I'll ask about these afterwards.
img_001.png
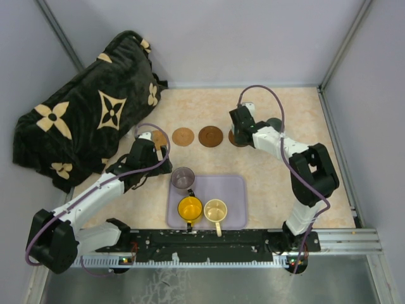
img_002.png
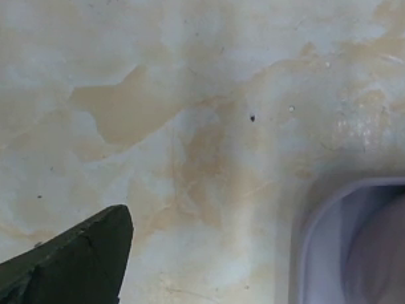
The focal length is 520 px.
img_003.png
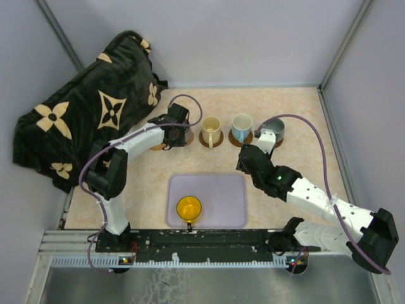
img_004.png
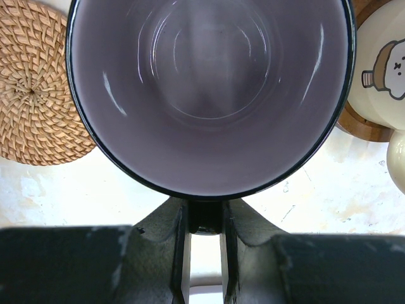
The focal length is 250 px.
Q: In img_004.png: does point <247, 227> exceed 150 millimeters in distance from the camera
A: no
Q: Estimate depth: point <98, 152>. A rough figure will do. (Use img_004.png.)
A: 182 millimeters
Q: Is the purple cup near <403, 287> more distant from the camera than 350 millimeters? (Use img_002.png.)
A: no
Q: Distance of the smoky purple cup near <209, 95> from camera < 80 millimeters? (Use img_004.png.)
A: no
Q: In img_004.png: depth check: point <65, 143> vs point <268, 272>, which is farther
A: point <65, 143>
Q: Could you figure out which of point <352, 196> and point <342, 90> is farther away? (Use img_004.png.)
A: point <352, 196>
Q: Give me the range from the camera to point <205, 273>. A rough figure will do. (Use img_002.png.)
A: 228 millimeters
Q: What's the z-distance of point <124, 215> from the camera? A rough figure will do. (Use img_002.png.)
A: 154 millimeters
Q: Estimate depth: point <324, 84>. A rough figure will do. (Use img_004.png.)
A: 86 millimeters
